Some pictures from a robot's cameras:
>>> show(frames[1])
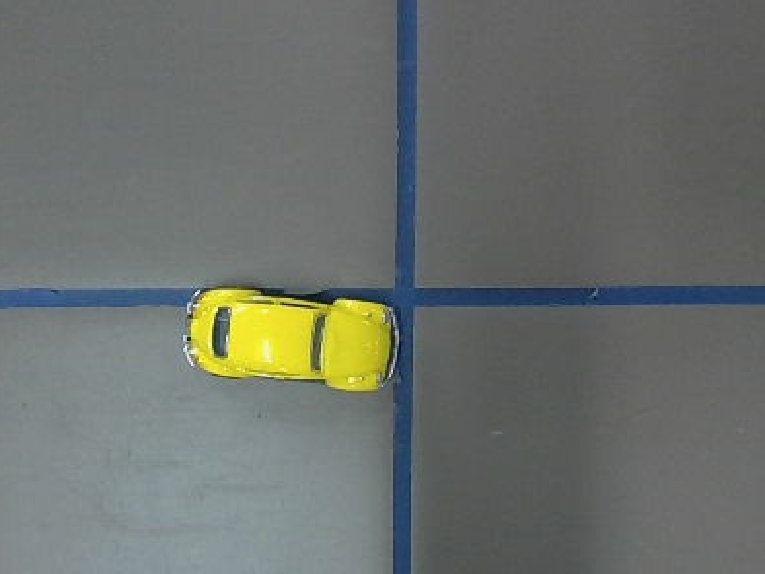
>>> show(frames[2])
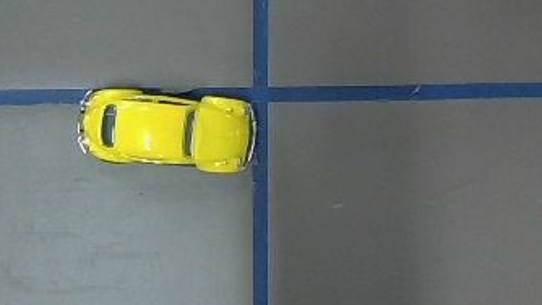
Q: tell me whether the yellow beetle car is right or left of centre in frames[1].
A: left
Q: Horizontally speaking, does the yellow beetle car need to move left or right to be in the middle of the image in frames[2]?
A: right
